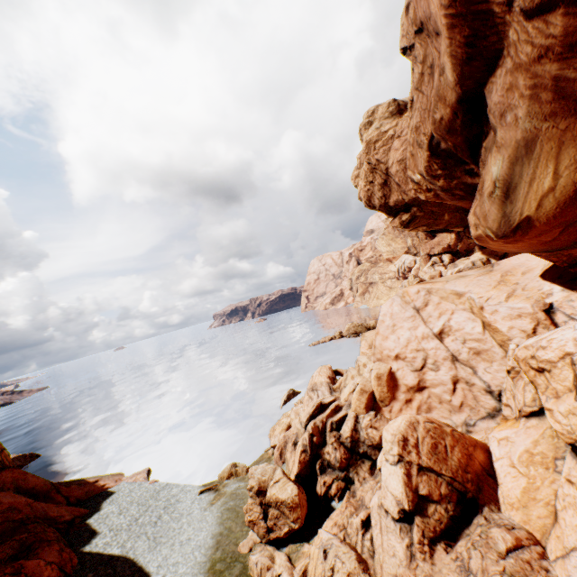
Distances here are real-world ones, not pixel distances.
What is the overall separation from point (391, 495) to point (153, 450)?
1163 inches

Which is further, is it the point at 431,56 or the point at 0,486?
the point at 0,486

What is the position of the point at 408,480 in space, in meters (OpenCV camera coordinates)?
(4.35, 6.93, 10.44)

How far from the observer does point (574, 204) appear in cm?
730

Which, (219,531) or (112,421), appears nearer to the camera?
(219,531)

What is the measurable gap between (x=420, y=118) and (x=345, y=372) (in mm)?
15780

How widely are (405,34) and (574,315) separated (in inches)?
546

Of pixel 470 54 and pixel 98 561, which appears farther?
pixel 98 561

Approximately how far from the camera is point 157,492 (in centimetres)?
2222

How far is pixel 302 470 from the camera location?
16.4 metres

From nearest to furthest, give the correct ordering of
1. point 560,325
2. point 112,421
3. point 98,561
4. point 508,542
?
point 508,542 < point 560,325 < point 98,561 < point 112,421

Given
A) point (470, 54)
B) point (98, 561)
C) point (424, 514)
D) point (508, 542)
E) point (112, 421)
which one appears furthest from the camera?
point (112, 421)

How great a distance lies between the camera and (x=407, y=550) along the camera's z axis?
9.73m

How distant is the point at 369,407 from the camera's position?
17.2 metres

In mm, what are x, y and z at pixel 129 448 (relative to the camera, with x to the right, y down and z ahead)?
(-18650, 18755, 33812)

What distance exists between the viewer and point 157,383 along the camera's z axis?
68562mm

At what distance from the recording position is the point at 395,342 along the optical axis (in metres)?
16.8

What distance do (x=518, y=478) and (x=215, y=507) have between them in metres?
16.5

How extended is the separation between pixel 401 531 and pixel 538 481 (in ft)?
16.0

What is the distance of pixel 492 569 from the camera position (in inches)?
323

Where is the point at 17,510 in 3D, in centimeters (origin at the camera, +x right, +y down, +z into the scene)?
(-1508, 1237, 1606)

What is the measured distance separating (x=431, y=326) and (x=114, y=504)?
983 inches

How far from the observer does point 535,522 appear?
9297mm
